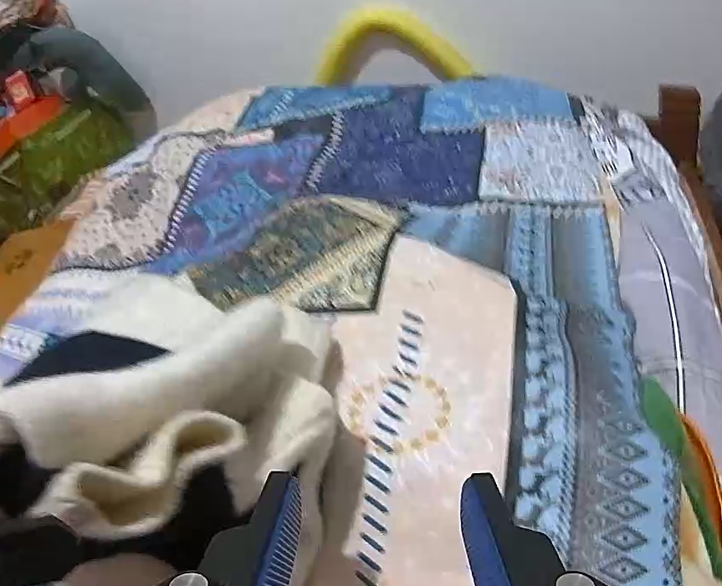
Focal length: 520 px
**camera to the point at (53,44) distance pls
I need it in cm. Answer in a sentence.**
The estimated depth of the point at (53,44) from the camera is 135.0 centimeters.

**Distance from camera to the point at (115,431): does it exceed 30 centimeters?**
no

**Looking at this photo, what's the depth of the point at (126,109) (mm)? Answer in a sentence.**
The camera sees the point at (126,109) at a depth of 1651 millimeters.

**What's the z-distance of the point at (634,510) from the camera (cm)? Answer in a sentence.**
Seen from the camera, the point at (634,510) lies at a depth of 19.6 centimeters.

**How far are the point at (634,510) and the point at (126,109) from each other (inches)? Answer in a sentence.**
The vector from the point at (634,510) to the point at (126,109) has a length of 75.2 inches.

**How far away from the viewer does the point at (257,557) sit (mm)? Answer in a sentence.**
The point at (257,557) lies at roughly 81 millimeters from the camera.

